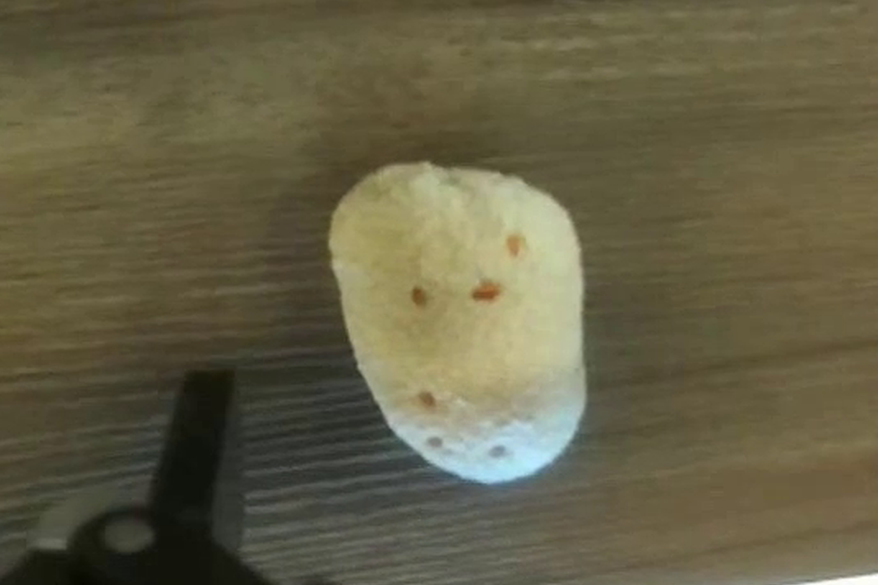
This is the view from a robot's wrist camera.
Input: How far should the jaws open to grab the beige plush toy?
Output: 3.6 cm
